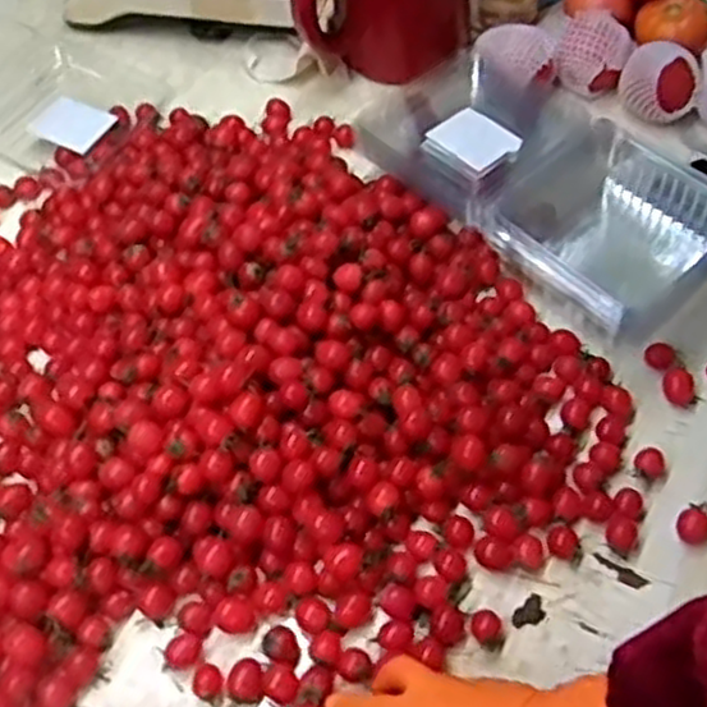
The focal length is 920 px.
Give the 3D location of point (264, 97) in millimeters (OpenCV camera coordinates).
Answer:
(-98, -281, 1005)

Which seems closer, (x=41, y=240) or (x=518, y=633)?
(x=518, y=633)

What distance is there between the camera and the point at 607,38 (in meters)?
0.924

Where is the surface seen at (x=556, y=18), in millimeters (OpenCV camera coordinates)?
(228, -377, 1004)

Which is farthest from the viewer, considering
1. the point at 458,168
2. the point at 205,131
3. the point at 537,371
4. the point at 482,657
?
the point at 205,131

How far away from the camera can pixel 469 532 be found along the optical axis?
69.5cm

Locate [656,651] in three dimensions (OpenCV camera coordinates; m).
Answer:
(0.160, 0.157, 0.488)

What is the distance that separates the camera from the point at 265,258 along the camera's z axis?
789 mm

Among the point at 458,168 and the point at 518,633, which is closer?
the point at 518,633

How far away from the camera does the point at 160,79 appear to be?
0.997 m

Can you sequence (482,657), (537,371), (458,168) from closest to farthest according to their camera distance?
(482,657)
(537,371)
(458,168)

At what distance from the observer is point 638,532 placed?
694 millimetres

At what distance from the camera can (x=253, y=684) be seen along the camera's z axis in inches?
25.63

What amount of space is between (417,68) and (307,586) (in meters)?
0.611

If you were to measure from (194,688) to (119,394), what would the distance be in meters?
0.237

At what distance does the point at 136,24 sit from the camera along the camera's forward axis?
1059mm

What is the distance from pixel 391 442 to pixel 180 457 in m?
0.160

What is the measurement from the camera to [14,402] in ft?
2.581

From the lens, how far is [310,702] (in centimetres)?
63.5

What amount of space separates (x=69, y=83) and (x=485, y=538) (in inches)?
26.19

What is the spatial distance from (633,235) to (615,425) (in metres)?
0.210

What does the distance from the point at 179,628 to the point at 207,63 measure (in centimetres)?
64.8

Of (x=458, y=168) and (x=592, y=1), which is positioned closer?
(x=458, y=168)
